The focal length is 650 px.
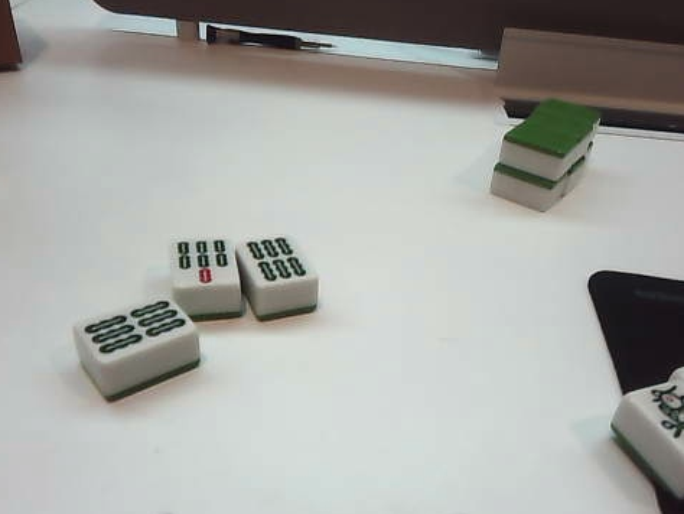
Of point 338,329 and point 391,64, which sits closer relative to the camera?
point 338,329

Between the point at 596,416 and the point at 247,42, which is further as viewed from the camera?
the point at 247,42

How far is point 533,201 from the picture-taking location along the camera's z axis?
452 millimetres

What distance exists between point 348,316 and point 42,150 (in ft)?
0.885

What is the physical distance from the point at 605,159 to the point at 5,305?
0.448 metres

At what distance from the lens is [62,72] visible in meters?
0.600

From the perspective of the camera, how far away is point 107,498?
9.30 inches

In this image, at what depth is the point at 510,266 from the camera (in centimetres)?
38.9

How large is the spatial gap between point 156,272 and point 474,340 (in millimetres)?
172

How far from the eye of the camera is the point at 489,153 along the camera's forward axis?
525 millimetres

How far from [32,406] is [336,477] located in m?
0.128

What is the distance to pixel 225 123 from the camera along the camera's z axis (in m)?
0.534

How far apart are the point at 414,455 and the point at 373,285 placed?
0.392 feet

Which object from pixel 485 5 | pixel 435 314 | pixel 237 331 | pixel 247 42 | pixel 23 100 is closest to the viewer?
pixel 237 331

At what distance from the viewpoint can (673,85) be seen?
665 mm

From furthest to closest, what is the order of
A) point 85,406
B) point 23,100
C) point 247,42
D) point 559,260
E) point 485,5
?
point 247,42 → point 485,5 → point 23,100 → point 559,260 → point 85,406

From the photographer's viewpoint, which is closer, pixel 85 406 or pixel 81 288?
pixel 85 406

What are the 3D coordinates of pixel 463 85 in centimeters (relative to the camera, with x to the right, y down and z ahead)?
(12.2, -17.0, 66.0)

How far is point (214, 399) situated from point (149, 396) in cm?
2.7

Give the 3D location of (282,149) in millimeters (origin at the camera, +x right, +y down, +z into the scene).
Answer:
(-45, -81, 502)

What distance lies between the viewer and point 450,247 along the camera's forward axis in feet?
1.319

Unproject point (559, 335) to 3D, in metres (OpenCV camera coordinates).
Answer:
(0.113, 0.041, 0.335)

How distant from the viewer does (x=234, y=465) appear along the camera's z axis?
0.252 metres
